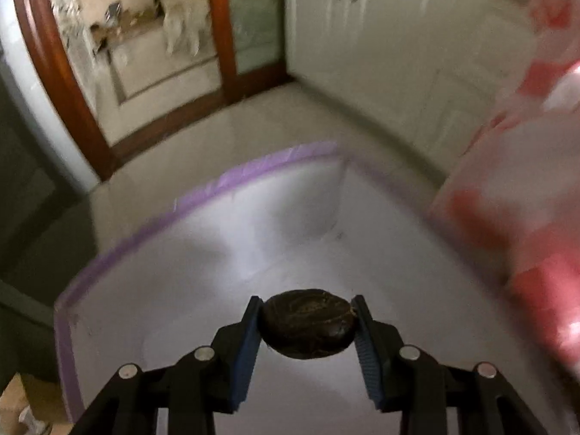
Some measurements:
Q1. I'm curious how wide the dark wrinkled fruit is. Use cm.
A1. ~4.0 centimeters

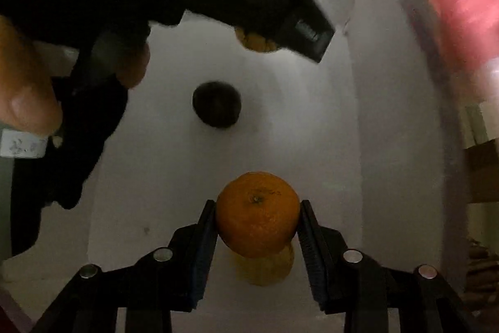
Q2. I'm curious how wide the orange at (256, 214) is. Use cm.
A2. ~3.6 centimeters

